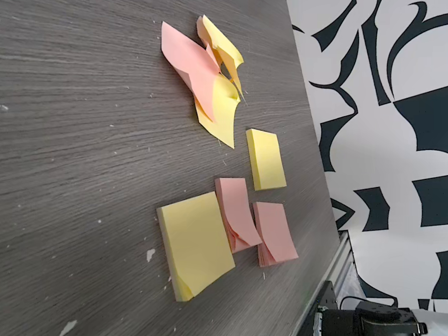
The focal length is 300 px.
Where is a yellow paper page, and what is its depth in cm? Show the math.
Position in the image: (192, 226)
Edge pixels: (183, 201), (206, 286)
Span in the image = sqrt((206 - 183)**2 + (286 - 201)**2) = 88 px
True span ~ 7.5 cm
Distance = focal length * true span / span in the image = 300 * 7.5 / 88 = 25.6 cm
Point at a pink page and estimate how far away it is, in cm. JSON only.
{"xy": [186, 56], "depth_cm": 30.4}
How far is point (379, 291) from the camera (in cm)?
75.3
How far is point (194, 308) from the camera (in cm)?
27.4
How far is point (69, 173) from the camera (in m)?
0.196
